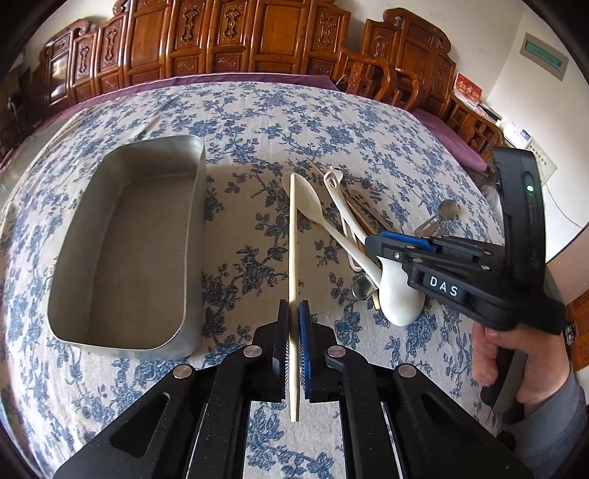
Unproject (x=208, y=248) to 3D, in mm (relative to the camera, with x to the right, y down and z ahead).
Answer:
(-77, -2, 194)

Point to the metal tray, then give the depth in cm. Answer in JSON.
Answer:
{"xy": [124, 235], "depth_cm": 18.1}

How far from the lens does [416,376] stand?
0.199 ft

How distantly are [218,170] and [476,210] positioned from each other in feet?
1.49

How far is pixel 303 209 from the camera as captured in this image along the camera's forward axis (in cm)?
22.8

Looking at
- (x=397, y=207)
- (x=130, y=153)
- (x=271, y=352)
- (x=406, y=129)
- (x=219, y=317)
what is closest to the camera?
(x=271, y=352)

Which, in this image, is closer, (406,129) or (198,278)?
(198,278)

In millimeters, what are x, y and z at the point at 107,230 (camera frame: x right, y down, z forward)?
(-197, -21, 179)

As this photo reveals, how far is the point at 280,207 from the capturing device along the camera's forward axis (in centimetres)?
23.4

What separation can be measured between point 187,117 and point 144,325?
13.76 inches

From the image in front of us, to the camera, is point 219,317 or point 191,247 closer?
point 191,247

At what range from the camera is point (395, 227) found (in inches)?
9.89

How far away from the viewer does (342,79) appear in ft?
2.82

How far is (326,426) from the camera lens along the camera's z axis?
130 millimetres

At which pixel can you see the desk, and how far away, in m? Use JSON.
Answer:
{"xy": [257, 118], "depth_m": 0.338}

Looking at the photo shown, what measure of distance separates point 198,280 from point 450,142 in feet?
3.63

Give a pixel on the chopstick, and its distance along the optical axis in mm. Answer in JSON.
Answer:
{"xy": [293, 235], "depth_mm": 153}

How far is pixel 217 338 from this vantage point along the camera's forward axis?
0.15 m

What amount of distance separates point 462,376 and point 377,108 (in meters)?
0.63

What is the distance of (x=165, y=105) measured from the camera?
33.9cm
